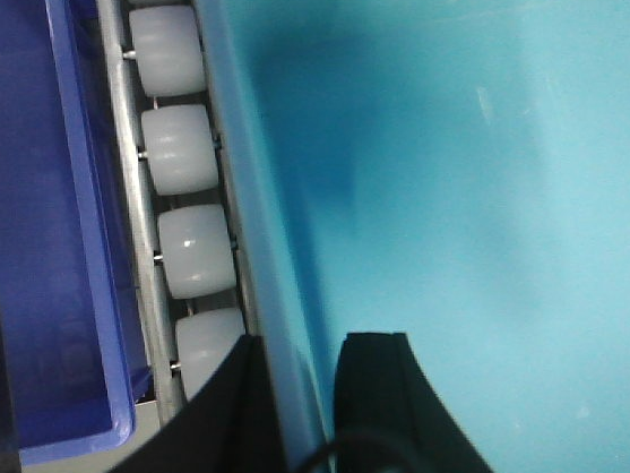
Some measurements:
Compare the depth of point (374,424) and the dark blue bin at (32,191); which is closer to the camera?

point (374,424)

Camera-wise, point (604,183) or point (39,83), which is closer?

point (604,183)

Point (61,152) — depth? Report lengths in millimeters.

651

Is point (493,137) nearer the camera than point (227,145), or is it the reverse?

point (227,145)

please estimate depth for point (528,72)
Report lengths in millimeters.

201

